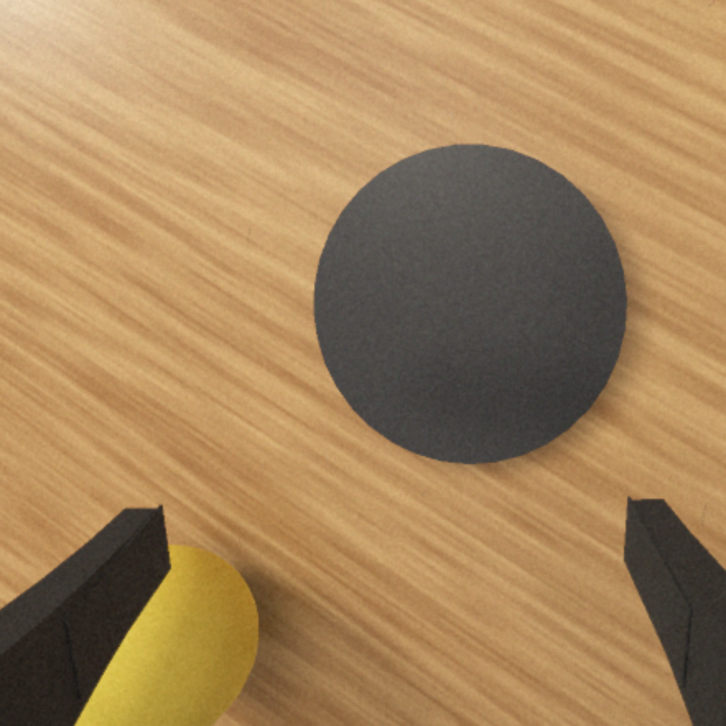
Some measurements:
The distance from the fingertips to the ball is 9.6cm.
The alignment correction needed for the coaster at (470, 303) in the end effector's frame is 1.7cm to the right and 2.7cm up.
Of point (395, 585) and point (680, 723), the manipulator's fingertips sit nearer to point (395, 585).
